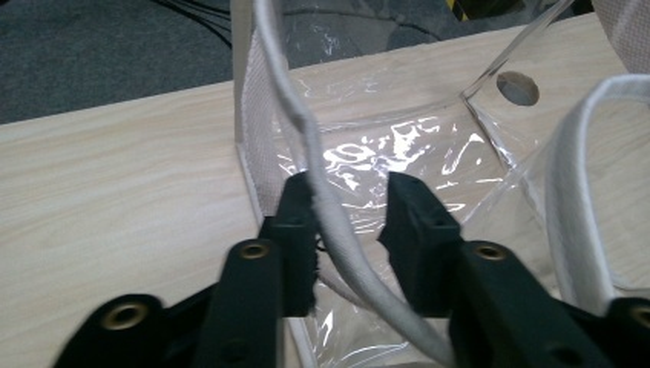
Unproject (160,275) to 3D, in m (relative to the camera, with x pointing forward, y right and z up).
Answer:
(0.244, -0.121, -0.068)

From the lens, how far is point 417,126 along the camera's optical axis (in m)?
0.332

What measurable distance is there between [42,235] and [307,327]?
0.682 feet

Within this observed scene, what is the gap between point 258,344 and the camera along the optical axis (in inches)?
1.97

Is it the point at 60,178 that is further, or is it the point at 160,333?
the point at 60,178

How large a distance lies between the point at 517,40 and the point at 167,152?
421 millimetres

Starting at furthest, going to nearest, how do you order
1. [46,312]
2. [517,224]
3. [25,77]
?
1. [25,77]
2. [517,224]
3. [46,312]

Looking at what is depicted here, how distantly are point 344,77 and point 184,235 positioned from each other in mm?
217

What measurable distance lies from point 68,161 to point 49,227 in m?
0.056

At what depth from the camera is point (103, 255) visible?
0.244 m

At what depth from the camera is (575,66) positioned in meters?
0.402

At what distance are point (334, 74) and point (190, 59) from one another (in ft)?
3.091

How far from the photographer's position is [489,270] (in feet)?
0.216

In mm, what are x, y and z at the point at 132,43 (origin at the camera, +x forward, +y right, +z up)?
(1105, -641, 467)

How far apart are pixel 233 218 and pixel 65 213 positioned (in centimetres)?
12.7

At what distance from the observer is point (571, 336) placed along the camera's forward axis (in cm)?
5.0

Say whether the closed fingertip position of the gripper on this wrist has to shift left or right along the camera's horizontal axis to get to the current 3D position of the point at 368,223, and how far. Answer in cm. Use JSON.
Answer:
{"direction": "right", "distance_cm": 2.7}

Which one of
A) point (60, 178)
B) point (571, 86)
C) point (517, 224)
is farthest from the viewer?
point (571, 86)

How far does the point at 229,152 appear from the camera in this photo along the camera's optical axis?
293mm

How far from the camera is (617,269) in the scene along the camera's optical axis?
295 millimetres

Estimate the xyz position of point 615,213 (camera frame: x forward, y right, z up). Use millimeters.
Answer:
(320, 284, -30)

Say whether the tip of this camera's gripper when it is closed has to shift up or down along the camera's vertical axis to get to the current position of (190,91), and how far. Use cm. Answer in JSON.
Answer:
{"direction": "up", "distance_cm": 9.4}

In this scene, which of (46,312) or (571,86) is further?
(571,86)

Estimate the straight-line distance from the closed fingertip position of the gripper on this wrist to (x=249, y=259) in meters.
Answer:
0.051

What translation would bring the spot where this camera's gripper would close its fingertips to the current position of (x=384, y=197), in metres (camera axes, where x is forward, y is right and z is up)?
(0.182, 0.043, -0.006)

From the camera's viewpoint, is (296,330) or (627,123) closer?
(296,330)

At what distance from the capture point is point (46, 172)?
0.865 feet
